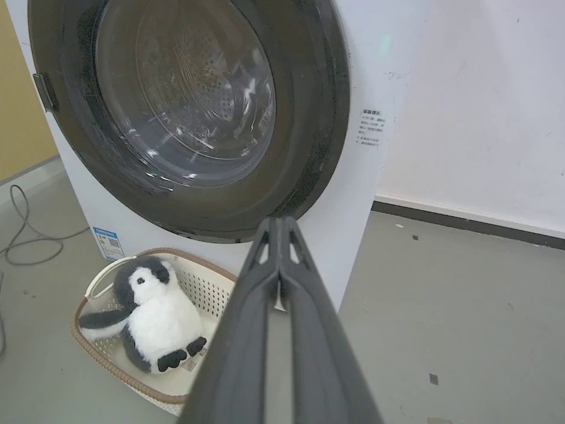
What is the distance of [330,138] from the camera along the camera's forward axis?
0.343 metres

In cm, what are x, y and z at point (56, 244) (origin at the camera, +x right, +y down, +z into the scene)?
(-67.0, 9.7, 82.0)

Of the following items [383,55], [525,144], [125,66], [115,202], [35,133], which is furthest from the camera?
[35,133]

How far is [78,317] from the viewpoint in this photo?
47.6cm

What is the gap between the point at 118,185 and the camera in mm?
504

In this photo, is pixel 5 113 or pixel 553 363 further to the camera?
pixel 5 113

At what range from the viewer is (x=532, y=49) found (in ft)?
2.202

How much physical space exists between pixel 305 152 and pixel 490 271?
0.786 m

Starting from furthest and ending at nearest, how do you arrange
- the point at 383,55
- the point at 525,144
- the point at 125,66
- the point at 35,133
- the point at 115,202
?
the point at 35,133 > the point at 525,144 > the point at 115,202 > the point at 125,66 > the point at 383,55

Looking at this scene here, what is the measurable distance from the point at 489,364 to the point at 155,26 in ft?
2.930

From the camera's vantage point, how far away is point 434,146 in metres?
0.856

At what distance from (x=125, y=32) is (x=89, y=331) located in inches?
18.99

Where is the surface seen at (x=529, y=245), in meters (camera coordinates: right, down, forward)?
(0.813, 0.111, 0.944)

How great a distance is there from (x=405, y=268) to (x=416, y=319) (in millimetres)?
167

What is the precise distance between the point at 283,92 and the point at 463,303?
28.37 inches

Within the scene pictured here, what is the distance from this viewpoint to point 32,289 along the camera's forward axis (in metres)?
0.689

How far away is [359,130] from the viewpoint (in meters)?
0.376

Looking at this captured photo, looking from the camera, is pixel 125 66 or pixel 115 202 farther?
pixel 115 202

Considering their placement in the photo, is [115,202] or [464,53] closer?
[115,202]

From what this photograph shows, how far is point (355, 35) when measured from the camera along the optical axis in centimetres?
31.9

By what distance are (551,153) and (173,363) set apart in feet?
3.512

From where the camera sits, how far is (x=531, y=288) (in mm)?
799

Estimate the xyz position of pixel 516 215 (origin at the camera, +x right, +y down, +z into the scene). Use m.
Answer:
(0.740, 0.010, 0.911)
